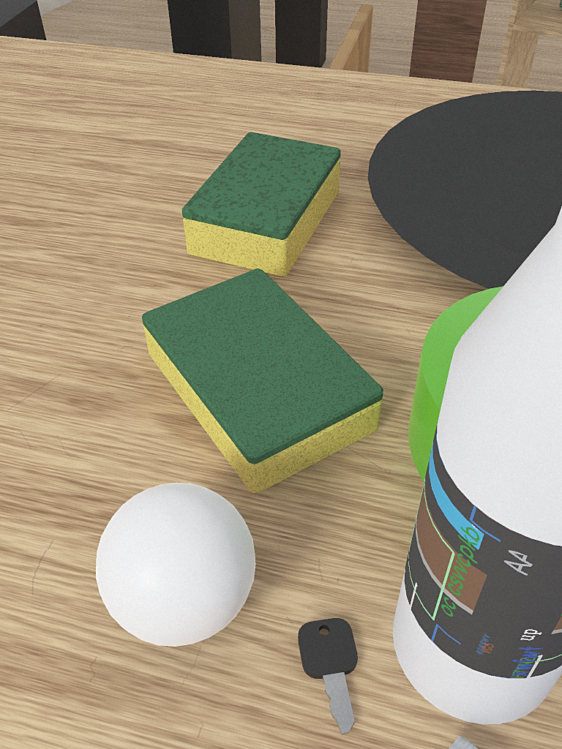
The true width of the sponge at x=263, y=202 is 8 cm.
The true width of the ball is 5 cm.
